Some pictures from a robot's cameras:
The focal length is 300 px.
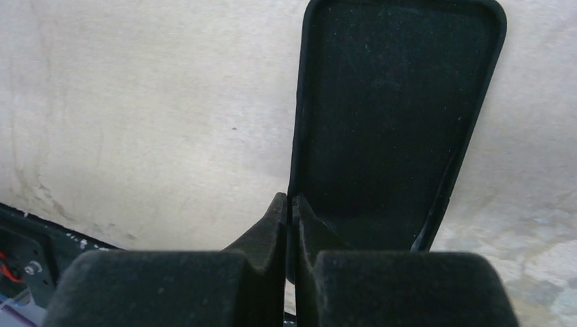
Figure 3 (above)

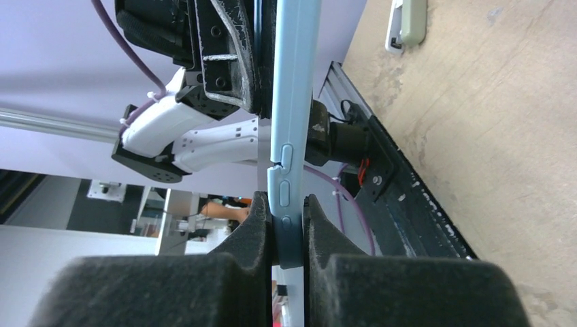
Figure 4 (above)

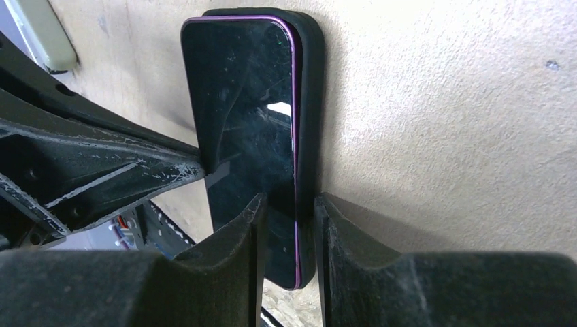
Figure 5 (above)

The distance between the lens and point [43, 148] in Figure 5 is 140 millimeters.
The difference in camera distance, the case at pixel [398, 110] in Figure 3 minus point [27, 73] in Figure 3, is -68 millimeters.
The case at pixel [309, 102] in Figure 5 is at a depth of 121 millimeters.
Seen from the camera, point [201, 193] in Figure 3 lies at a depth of 199 millimeters.
